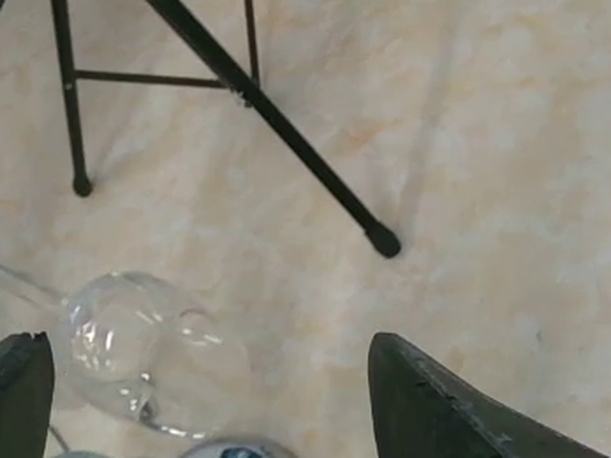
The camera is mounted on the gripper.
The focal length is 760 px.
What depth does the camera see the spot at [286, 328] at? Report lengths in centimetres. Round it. 59 centimetres
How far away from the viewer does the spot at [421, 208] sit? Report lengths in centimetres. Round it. 58 centimetres
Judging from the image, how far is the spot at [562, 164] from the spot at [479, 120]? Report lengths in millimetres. 74 millimetres
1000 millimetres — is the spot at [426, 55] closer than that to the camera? Yep
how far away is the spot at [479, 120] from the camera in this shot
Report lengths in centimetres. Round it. 59 centimetres
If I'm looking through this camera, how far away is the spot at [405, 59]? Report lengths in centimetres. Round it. 64 centimetres
